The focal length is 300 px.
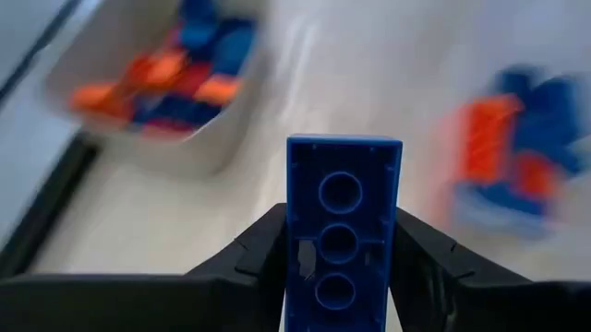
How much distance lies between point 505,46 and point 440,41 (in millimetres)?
75

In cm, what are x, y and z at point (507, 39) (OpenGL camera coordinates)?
(24.6, 15.3, -34.7)

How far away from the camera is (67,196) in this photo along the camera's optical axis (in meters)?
0.27

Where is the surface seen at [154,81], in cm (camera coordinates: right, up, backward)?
(-13.9, 8.5, -28.8)

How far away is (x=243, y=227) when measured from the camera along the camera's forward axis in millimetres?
262

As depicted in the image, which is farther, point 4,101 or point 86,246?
point 4,101

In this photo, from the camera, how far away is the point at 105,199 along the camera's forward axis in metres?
0.27

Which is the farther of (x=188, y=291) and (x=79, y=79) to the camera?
(x=79, y=79)

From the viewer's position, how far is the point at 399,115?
0.31 meters

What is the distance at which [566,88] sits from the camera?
0.26 meters

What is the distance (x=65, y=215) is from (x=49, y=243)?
0.082 ft

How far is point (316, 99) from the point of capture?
1.030 feet

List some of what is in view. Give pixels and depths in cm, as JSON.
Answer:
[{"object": "long blue block", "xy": [342, 231], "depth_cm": 8.6}]

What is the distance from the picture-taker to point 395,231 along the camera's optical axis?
0.08 meters

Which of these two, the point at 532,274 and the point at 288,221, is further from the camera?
the point at 532,274

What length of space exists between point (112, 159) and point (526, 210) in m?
0.36

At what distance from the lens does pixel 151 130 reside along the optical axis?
0.27 m

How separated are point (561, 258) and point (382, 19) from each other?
0.30 metres
